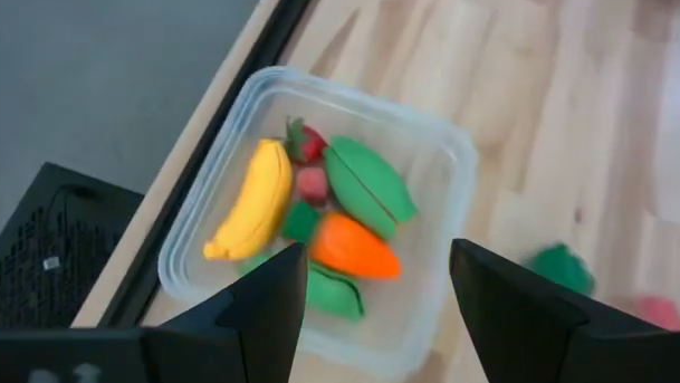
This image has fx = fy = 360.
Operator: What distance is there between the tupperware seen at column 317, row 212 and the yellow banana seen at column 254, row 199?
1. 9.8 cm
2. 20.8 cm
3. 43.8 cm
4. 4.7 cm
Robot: 4
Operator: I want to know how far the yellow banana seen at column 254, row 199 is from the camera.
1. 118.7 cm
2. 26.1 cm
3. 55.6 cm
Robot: 2
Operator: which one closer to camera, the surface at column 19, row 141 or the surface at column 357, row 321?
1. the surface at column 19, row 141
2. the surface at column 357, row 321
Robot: 2
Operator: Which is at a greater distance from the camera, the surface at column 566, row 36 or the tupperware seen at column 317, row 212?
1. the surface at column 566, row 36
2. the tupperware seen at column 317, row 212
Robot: 1
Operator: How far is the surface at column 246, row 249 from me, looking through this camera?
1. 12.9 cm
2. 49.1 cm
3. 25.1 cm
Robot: 3
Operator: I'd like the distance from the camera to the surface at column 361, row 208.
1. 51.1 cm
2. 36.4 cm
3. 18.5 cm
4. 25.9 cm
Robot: 4
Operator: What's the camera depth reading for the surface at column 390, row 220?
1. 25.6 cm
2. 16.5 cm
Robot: 1
